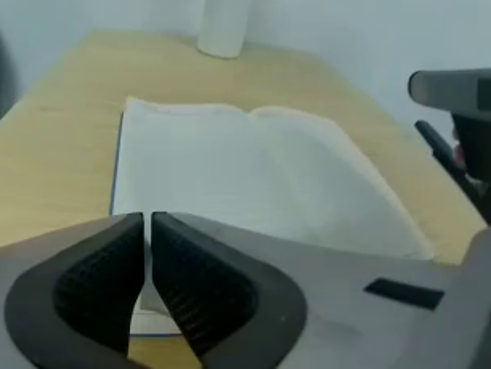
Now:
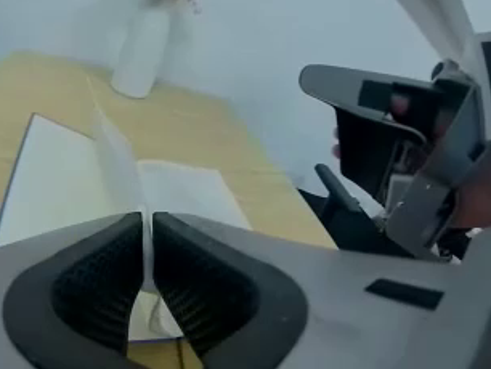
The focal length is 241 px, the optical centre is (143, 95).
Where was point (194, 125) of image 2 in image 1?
[296, 81]
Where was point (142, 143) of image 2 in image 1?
[247, 101]
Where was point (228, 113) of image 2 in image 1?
[326, 68]
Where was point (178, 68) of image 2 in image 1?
[264, 25]
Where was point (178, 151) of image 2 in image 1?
[289, 107]
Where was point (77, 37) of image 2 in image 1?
[153, 7]
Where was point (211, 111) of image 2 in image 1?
[307, 67]
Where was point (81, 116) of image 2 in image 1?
[175, 79]
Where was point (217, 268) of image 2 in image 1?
on the gripper
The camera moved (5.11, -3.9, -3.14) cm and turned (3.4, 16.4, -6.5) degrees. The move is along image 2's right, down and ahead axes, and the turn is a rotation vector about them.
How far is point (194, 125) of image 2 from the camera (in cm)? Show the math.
Same point in image 1: (296, 81)
Lens distortion: too large to triangulate
Depth by eye: about 51.4 cm
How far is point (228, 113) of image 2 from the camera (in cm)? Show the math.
Same point in image 1: (326, 68)
Lens distortion: too large to triangulate
Depth by eye: about 63.9 cm
